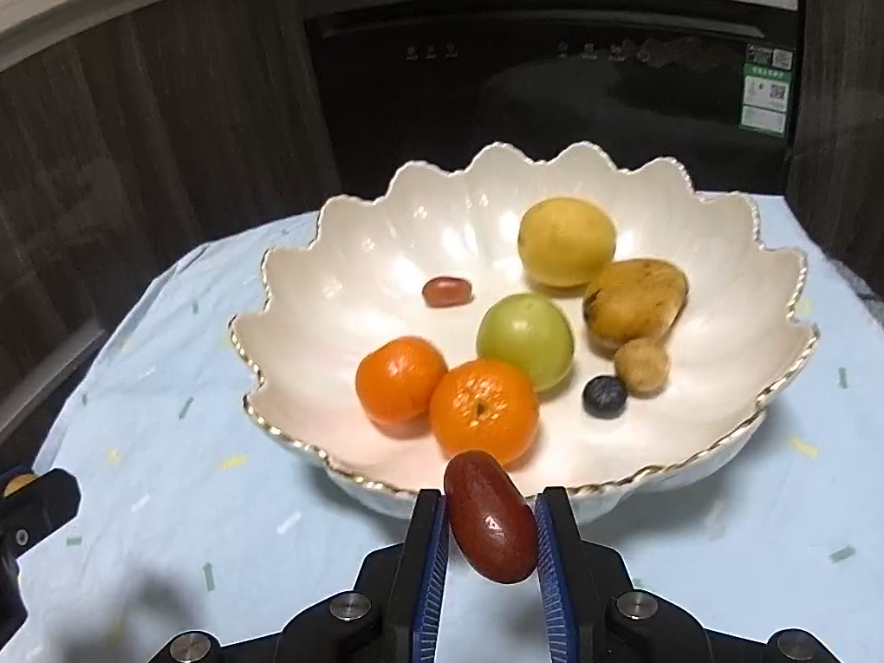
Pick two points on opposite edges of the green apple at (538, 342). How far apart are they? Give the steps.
Actual span ≈ 4.6 cm
Edge pixels: (487, 311), (572, 363)
Span in pixels = √((572 − 487)² + (363 − 311)²) = 100 px
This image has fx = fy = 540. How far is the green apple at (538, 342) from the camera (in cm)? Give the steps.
Depth = focal length × actual span ÷ span in pixels = 540 × 4.6 ÷ 100 = 24.8 cm
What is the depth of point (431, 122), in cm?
59.5
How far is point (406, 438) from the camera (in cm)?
25.3
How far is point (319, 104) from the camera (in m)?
0.651
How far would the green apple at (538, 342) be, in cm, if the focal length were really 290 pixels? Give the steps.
Depth = focal length × actual span ÷ span in pixels = 290 × 4.6 ÷ 100 = 13.3 cm
